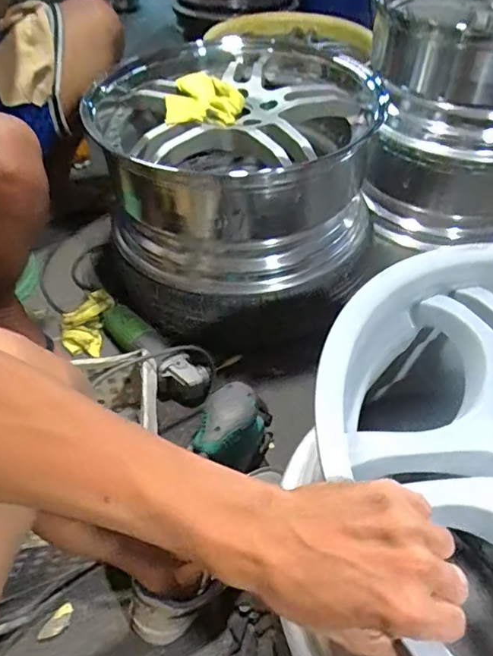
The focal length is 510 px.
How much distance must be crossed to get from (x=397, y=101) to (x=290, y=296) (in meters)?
0.562

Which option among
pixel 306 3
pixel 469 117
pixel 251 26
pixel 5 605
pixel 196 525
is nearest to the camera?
pixel 196 525

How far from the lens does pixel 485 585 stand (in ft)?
2.185

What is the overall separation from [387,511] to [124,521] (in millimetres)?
138

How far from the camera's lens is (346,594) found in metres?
0.256

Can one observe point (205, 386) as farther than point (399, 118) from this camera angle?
No

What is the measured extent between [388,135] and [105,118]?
1.964 ft

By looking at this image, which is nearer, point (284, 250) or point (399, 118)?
point (284, 250)

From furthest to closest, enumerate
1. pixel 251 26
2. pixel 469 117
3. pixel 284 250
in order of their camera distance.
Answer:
pixel 251 26, pixel 469 117, pixel 284 250

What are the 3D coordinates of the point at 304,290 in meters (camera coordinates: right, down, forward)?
(0.101, -0.065, 0.884)

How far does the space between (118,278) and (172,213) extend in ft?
1.392

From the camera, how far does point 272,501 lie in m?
0.279

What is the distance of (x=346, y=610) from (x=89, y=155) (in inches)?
58.50

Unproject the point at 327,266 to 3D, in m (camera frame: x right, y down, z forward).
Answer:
(0.140, -0.106, 0.880)

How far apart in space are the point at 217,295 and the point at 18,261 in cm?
31.9

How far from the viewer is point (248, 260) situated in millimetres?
843

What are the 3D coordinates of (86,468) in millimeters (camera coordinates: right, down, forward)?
(-81, 72, 261)

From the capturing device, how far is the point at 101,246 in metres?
1.226

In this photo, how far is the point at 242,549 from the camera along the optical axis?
26.4 centimetres

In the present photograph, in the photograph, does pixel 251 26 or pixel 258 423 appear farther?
pixel 251 26

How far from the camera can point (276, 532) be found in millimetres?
271

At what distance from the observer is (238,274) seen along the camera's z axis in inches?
33.61

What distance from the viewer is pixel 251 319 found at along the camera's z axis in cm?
89.1
